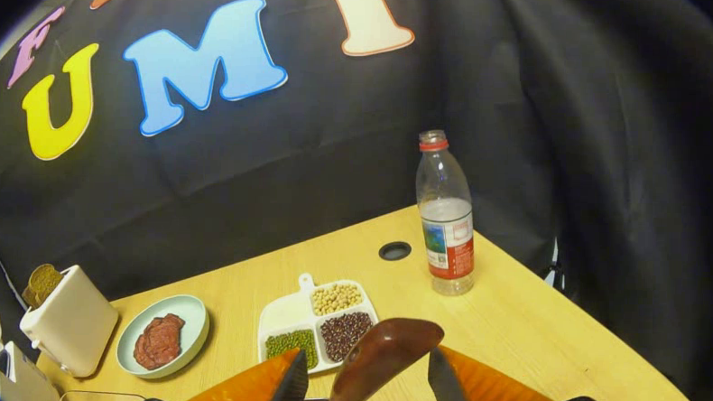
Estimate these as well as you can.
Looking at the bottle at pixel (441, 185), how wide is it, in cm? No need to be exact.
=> 6 centimeters
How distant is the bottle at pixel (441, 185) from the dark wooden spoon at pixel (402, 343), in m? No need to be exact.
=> 0.22 meters
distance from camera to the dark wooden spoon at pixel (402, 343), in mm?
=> 97 millimeters
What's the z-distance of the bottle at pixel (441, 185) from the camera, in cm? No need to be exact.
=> 28 centimeters
